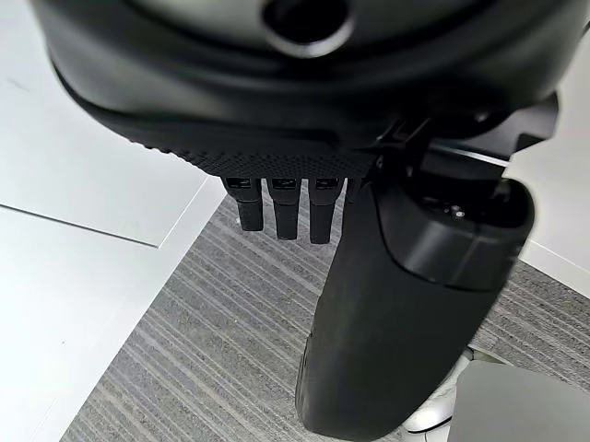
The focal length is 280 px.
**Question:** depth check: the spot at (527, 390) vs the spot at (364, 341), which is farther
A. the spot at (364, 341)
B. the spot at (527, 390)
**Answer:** B.

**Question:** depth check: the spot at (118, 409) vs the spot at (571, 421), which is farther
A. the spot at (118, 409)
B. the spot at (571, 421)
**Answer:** A.

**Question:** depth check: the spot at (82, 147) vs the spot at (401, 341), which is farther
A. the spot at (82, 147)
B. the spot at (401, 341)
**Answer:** A.

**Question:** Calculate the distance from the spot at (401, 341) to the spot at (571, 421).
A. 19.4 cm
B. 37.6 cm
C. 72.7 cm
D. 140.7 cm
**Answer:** A.

